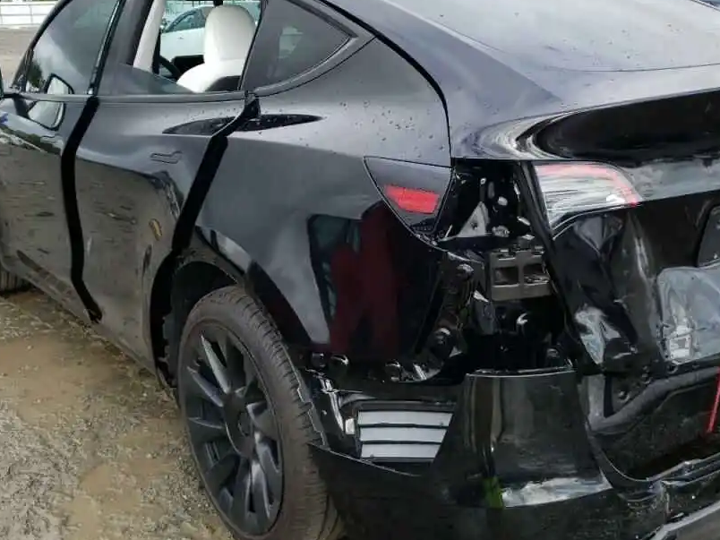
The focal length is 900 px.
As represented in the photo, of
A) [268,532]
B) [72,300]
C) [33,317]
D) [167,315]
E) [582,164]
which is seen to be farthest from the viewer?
[33,317]

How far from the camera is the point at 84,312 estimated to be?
347cm

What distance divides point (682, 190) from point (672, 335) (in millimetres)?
303

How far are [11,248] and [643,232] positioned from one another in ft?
10.1

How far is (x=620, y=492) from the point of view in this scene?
1.81 metres

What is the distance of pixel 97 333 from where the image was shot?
11.9ft

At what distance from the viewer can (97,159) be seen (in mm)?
2962

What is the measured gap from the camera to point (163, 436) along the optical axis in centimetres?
326

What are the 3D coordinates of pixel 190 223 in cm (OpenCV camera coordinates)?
(-46, -13, 246)

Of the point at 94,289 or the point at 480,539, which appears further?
the point at 94,289

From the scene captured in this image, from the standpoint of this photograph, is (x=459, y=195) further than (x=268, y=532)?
No

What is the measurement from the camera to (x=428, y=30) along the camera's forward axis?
2066mm

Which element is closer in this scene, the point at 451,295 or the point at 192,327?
the point at 451,295

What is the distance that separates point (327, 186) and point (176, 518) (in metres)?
1.28

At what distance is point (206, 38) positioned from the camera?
2.94 meters

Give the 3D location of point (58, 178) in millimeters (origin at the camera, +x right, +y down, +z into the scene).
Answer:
(-1073, -328, 3264)

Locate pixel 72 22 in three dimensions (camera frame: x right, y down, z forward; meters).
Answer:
(-1.13, -0.97, 3.56)

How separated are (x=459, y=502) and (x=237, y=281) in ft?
2.63

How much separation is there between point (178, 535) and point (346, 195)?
4.16ft

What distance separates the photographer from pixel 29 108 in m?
3.60

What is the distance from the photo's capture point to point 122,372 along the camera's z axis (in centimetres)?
379

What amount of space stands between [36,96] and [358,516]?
7.64ft

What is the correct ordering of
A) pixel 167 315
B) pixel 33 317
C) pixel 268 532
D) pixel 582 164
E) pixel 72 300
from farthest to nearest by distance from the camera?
pixel 33 317, pixel 72 300, pixel 167 315, pixel 268 532, pixel 582 164
